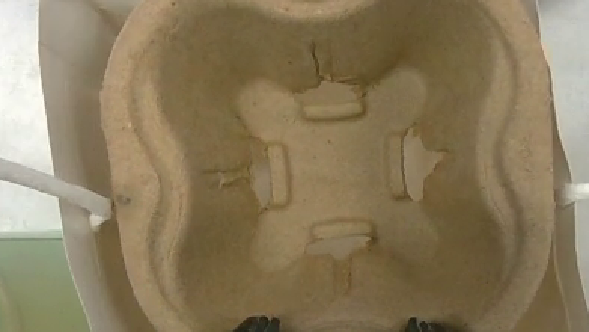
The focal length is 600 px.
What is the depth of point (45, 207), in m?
0.418
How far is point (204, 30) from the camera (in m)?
0.137
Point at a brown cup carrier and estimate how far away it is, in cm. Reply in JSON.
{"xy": [326, 115], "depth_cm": 16.2}
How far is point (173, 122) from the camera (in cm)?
14.2
